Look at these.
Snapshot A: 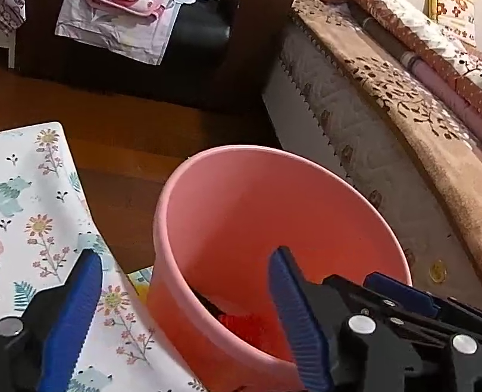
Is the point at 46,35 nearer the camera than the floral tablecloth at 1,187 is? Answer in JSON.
{"value": false}

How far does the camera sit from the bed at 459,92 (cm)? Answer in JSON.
{"value_cm": 79.6}

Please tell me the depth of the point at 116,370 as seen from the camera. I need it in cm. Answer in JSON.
{"value_cm": 19.3}

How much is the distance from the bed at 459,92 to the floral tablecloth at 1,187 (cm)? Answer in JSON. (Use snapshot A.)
{"value_cm": 96.9}

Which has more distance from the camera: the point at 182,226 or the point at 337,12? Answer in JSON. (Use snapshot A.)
{"value": "point at 337,12"}

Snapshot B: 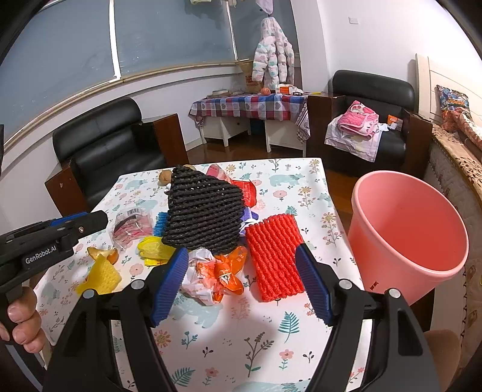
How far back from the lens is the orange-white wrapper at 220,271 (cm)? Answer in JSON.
{"value_cm": 15.7}

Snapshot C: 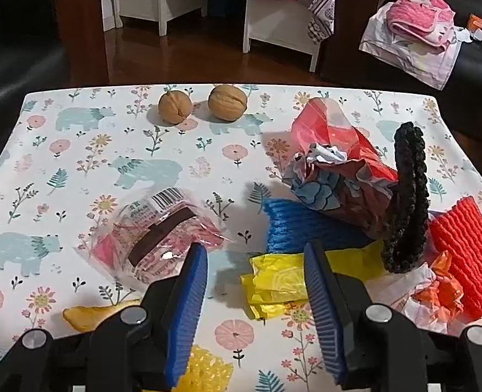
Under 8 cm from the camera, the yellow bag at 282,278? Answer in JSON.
{"value": false}

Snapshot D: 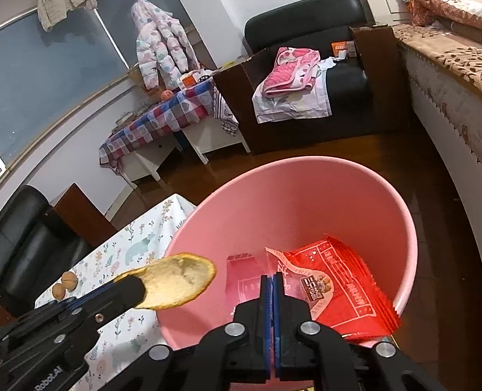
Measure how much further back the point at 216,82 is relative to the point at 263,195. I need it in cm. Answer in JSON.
{"value_cm": 88.4}

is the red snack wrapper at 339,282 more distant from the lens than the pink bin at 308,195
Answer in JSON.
{"value": false}

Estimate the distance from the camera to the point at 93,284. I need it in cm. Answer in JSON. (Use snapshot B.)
{"value_cm": 15.9}

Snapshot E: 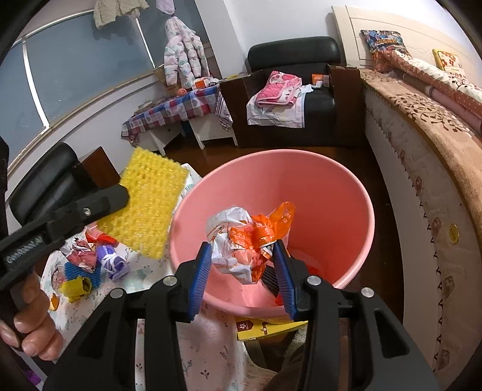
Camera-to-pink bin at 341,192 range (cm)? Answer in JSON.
{"value_cm": 21.0}

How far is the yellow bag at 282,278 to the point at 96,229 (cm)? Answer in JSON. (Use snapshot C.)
{"value_cm": 14.2}

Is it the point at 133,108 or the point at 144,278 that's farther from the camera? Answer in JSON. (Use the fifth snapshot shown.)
{"value": "point at 133,108"}

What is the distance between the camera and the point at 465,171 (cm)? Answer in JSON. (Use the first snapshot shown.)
{"value_cm": 58.5}

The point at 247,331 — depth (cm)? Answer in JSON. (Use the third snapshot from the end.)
{"value_cm": 19.6}

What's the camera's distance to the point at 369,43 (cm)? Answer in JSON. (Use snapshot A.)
{"value_cm": 103.3}

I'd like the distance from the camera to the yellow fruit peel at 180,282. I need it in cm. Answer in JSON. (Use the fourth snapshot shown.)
{"value_cm": 13.5}

